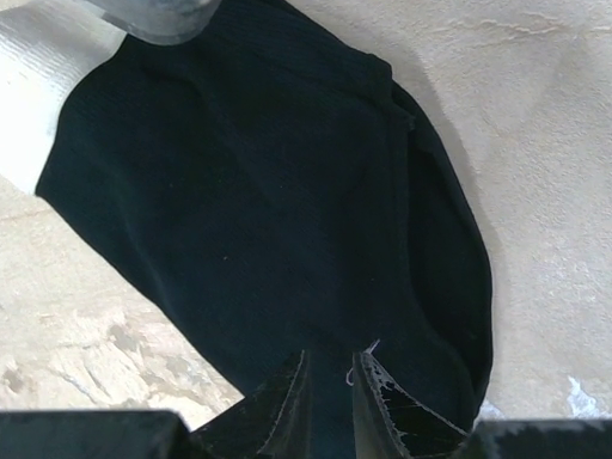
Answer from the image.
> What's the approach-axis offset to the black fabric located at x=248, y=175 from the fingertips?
Around 0.075 m forward.
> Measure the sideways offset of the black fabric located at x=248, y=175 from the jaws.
It's 0.030 m left.
